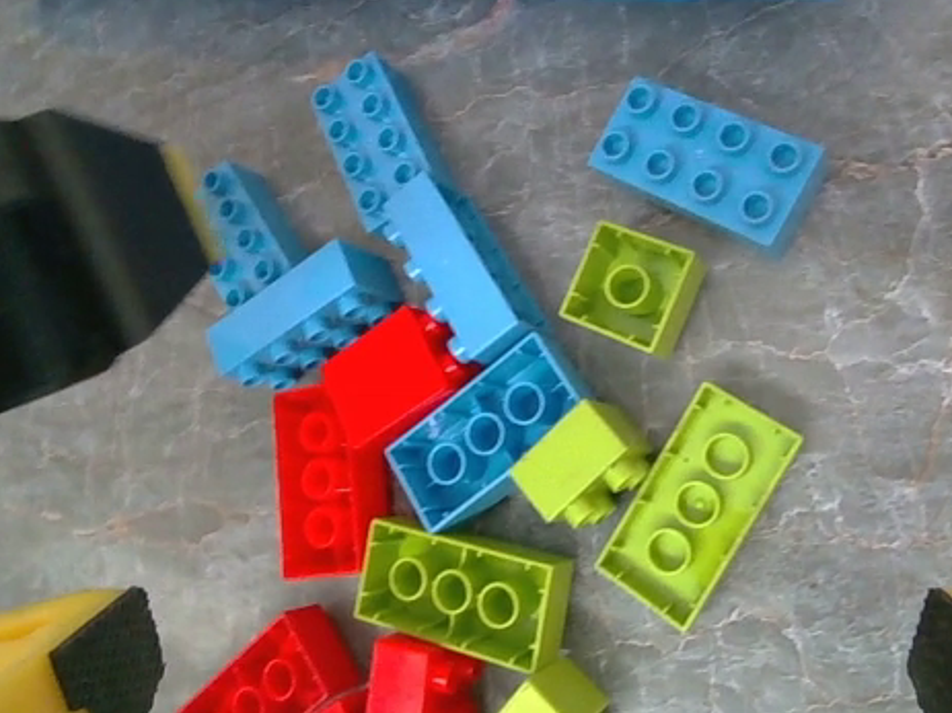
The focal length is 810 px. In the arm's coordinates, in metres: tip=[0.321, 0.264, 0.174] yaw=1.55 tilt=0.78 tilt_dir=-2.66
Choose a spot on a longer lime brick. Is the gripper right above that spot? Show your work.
Longer lime brick: at (698, 500)
Where the gripper would land: (763, 547)
Gap right in the image ≈ -0.016 m
Gap up in the image ≈ 0.014 m
Image right, in the arm's axes = (cos(yaw), sin(yaw)) = (cos(1.55), sin(1.55)) = (0.021, 1.000)
Image up, in the arm's axes = (-sin(yaw), cos(yaw)) = (-1.000, 0.021)
Move = gap right × image right + gap up × image up = -0.016 × (0.021, 1.000) + 0.014 × (-1.000, 0.021) = (-0.014, -0.016) m
Target = tip + move = (0.321, 0.264) + (-0.014, -0.016) = (0.307, 0.248) m
Distance to move = √((-0.014)² + (-0.016)²) = 0.021 m
Lined up (within 0.02 m)? 0.021 ≥ 0.02, so no
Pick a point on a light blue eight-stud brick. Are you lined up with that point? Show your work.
Light blue eight-stud brick: at (706, 161)
Where the gripper would land: (763, 547)
Gap right in the image ≈ -0.005 m
Gap up in the image ≈ 0.111 m
Image right, in the arm's axes = (cos(yaw), sin(yaw)) = (cos(1.55), sin(1.55)) = (0.021, 1.000)
Image up, in the arm's axes = (-sin(yaw), cos(yaw)) = (-1.000, 0.021)
Move = gap right × image right + gap up × image up = -0.005 × (0.021, 1.000) + 0.111 × (-1.000, 0.021) = (-0.111, -0.003) m
Target = tip + move = (0.321, 0.264) + (-0.111, -0.003) = (0.210, 0.261) m
Distance to move = √((-0.111)² + (-0.003)²) = 0.111 m
Lined up (within 0.02 m)? 0.111 ≥ 0.02, so no
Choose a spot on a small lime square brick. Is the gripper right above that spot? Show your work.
Small lime square brick: at (630, 286)
Where the gripper would land: (763, 547)
Gap right in the image ≈ -0.033 m
Gap up in the image ≈ 0.077 m
Image right, in the arm's axes = (cos(yaw), sin(yaw)) = (cos(1.55), sin(1.55)) = (0.021, 1.000)
Image up, in the arm's axes = (-sin(yaw), cos(yaw)) = (-1.000, 0.021)
Move = gap right × image right + gap up × image up = -0.033 × (0.021, 1.000) + 0.077 × (-1.000, 0.021) = (-0.078, -0.031) m
Target = tip + move = (0.321, 0.264) + (-0.078, -0.031) = (0.243, 0.233) m
Distance to move = √((-0.078)² + (-0.031)²) = 0.084 m
Lined up (within 0.02 m)? 0.084 ≥ 0.02, so no
